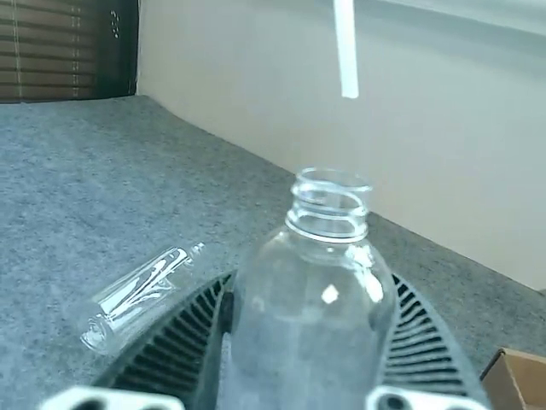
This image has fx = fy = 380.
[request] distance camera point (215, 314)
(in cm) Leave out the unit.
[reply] 10
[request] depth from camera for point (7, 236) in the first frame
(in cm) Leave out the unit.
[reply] 32
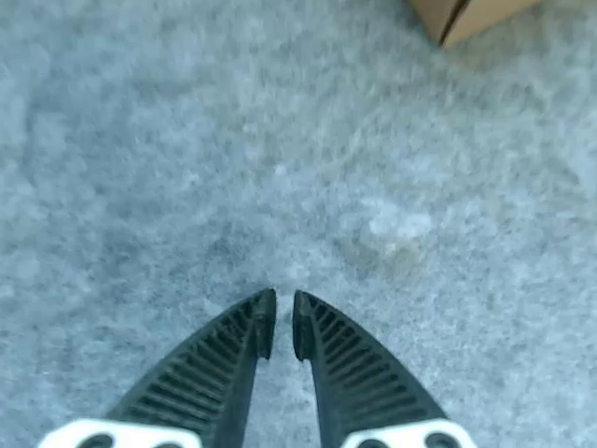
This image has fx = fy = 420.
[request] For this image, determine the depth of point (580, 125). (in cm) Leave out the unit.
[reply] 15
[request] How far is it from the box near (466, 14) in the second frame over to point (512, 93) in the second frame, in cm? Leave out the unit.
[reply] 3
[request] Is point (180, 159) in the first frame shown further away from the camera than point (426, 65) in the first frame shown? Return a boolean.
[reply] true
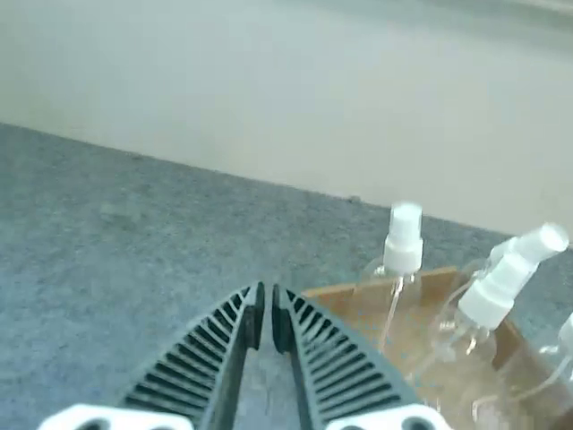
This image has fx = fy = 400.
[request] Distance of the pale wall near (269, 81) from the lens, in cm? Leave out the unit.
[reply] 40
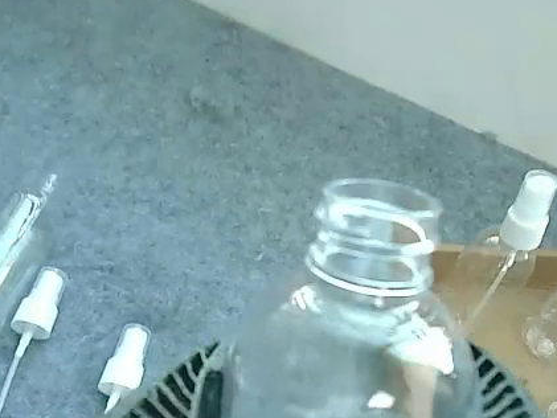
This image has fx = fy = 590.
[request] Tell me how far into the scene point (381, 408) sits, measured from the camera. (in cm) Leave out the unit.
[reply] 10
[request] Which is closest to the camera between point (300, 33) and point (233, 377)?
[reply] point (233, 377)
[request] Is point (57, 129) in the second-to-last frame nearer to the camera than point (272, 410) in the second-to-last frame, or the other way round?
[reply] point (272, 410) in the second-to-last frame
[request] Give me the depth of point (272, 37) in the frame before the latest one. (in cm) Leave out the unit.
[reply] 38
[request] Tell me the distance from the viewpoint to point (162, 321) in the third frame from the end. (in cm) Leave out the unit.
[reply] 14
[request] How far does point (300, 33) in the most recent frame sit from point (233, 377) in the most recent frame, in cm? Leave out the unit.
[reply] 49
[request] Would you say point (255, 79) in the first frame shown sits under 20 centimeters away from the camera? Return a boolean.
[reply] false
